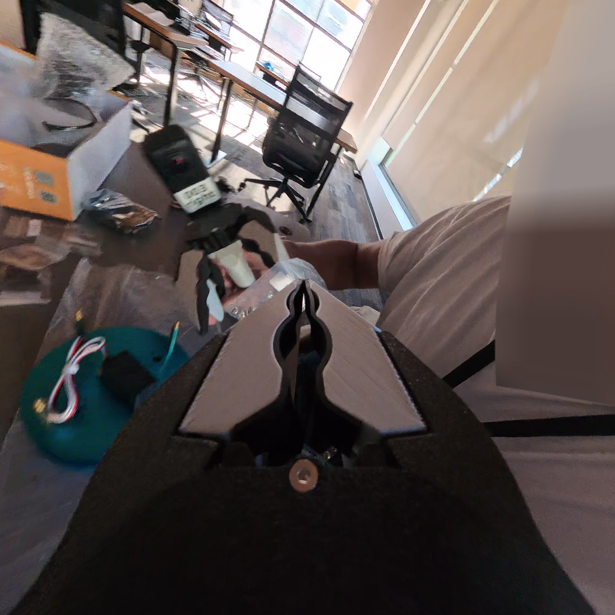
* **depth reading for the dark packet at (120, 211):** 39.6 centimeters
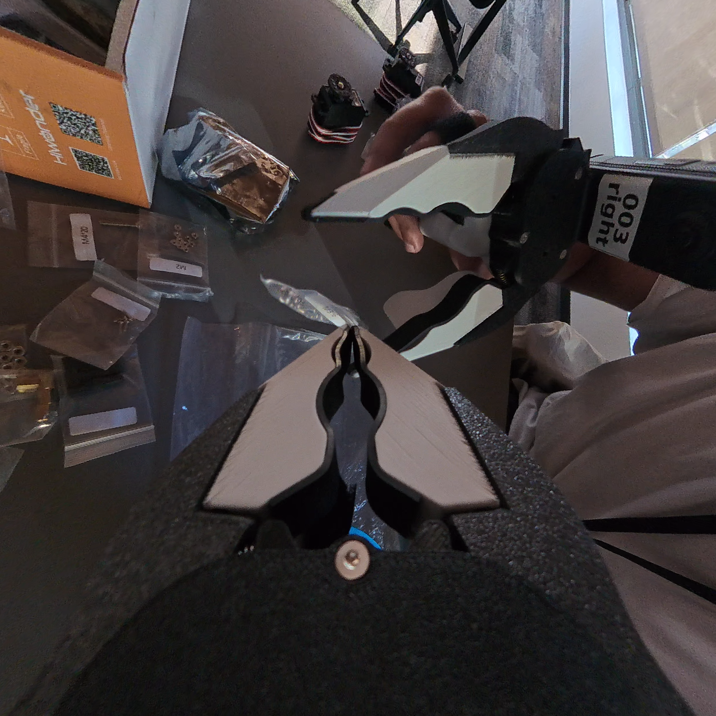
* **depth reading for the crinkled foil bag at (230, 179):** 22.1 centimeters
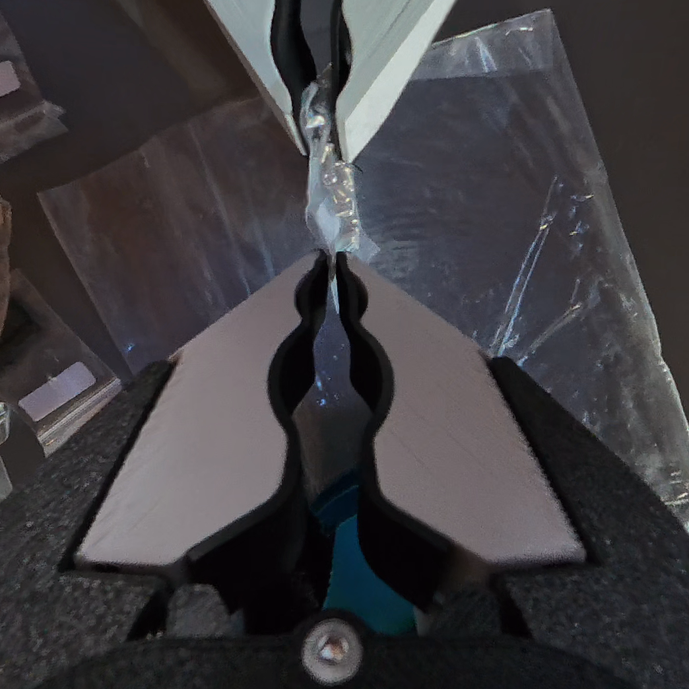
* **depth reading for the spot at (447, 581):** 7.1 centimeters
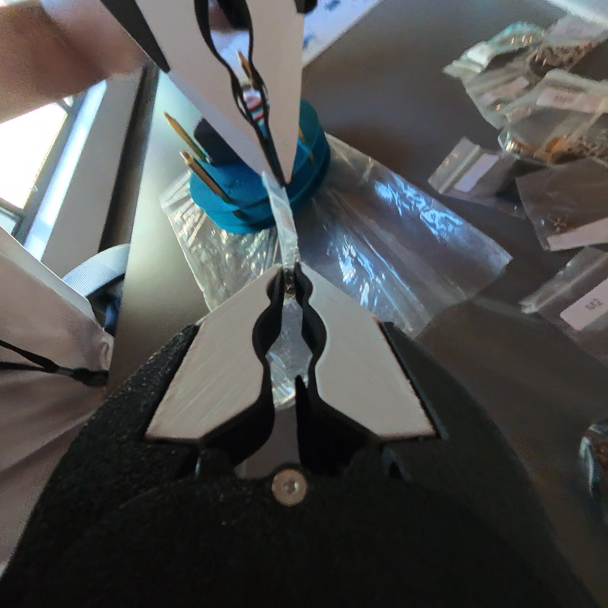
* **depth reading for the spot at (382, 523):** 4.9 centimeters
